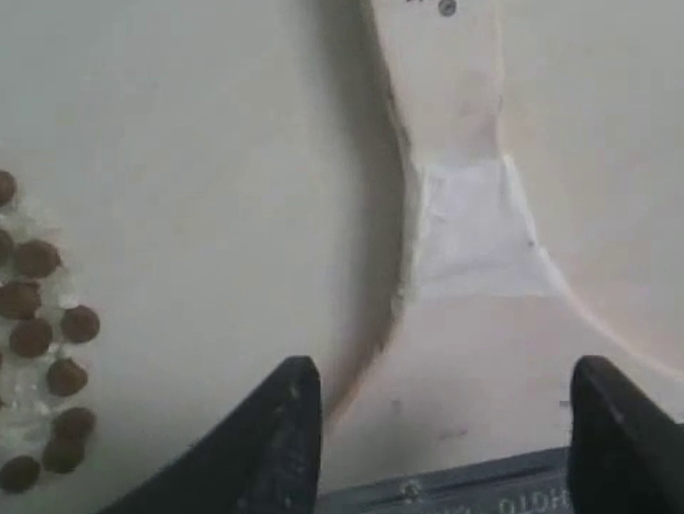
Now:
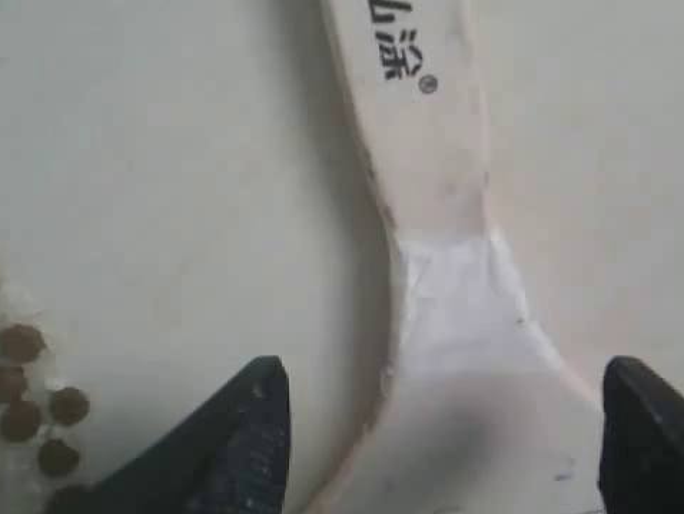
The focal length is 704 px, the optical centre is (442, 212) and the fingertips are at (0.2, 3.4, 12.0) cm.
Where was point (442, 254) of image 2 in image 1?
[456, 175]
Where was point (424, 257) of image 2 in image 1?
[438, 177]
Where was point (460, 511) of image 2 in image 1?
[466, 435]
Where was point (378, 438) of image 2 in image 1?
[388, 359]
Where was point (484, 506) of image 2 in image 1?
[490, 429]
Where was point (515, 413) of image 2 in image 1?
[522, 336]
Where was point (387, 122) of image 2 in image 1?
[406, 43]
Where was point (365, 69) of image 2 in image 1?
out of view
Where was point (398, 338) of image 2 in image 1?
[411, 258]
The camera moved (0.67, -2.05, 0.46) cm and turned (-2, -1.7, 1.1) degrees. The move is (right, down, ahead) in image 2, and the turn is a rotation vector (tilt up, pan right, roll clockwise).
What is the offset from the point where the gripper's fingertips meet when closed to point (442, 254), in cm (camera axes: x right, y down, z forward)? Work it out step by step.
Match in image 1: (456, 175)
Lens distortion: small
Corrected for the turn = (456, 175) rotated by (2, 1.7, -1.1) degrees = (476, 150)
Shift in y = 150 - 254 = -104 px
Pixels from centre = 150 - 212 = -62 px
Depth = (focal length * move down - pixels from centre * move ahead) / shift = (704 * (-2.05) - (-62) * 0.46) / (-104) = (-1443.2 - (-28.52)) / (-104) = -1414.68 / (-104) = 13.6 cm
Right of the camera = (x - centre x) * depth / focal length = (442 - 442) * 13.6 / 704 = 0.0 cm
Down from the camera = (y - centre y) * depth / focal length = (254 - 212) * 13.6 / 704 = 0.8 cm
Offset = (right, down, depth) - fingertips = (0.0, 0.8, 13.6) - (0.2, 3.4, 12.0) = (-0.2, -2.6, 1.6) cm
Between the fingers? no
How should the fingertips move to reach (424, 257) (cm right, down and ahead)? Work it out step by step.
Match in image 1: (438, 177)
Lens distortion: small
Corrected for the turn = (438, 177) rotated by (2, 1.7, -1.1) degrees = (458, 152)
Shift in y = 152 - 257 = -105 px
Pixels from centre = 152 - 212 = -60 px
Depth = (focal length * move down - pixels from centre * move ahead) / shift = (704 * (-2.05) - (-60) * 0.46) / (-105) = (-1443.2 - (-27.6)) / (-105) = -1415.6 / (-105) = 13.5 cm
Right of the camera = (x - centre x) * depth / focal length = (424 - 442) * 13.5 / 704 = -0.3 cm
Down from the camera = (y - centre y) * depth / focal length = (257 - 212) * 13.5 / 704 = 0.9 cm
Offset = (right, down, depth) - fingertips = (-0.3, 0.9, 13.5) - (0.2, 3.4, 12.0) = (-0.5, -2.5, 1.5) cm
Between the fingers? no
